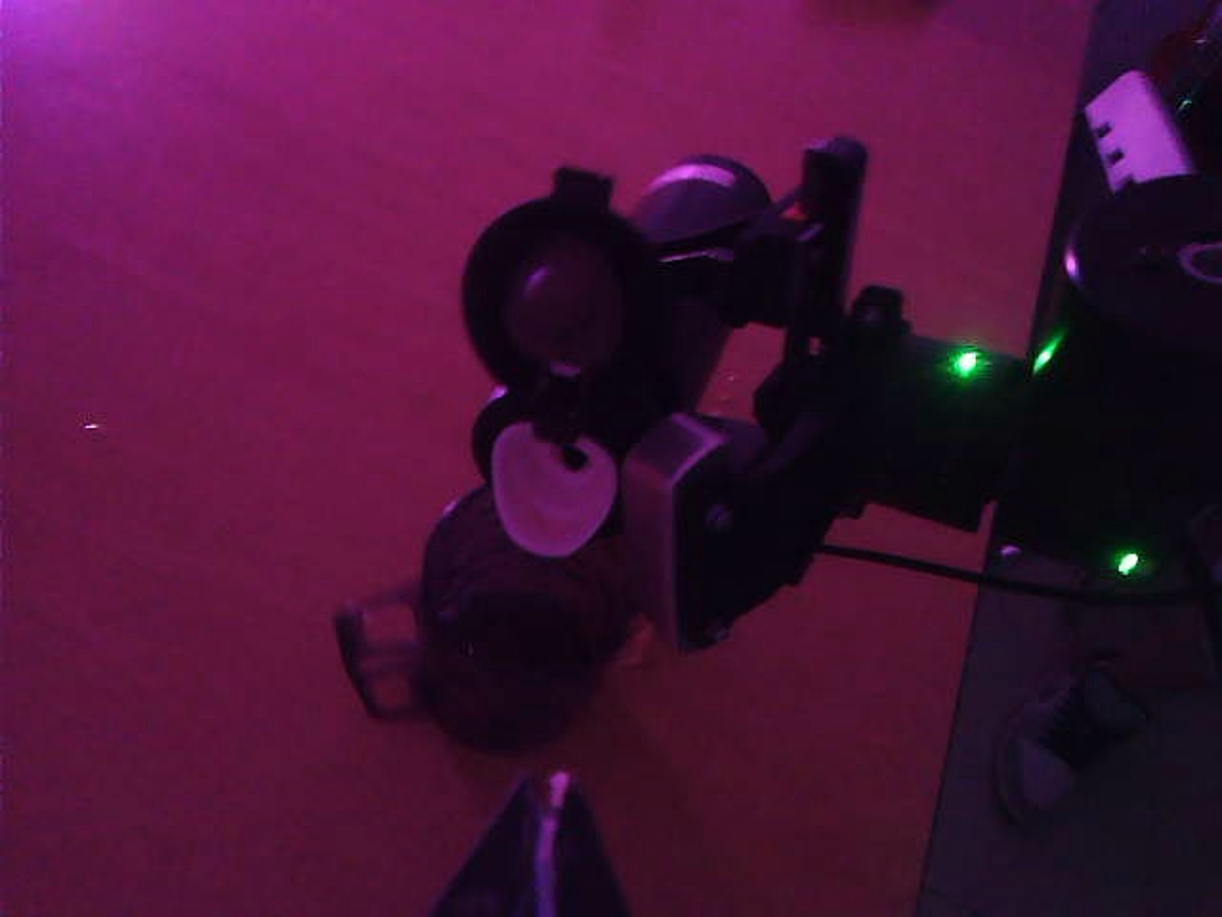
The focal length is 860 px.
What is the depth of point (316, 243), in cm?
49.3
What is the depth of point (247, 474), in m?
0.405
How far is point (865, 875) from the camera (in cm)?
36.6
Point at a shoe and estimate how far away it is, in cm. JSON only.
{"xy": [1058, 734], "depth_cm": 119.6}
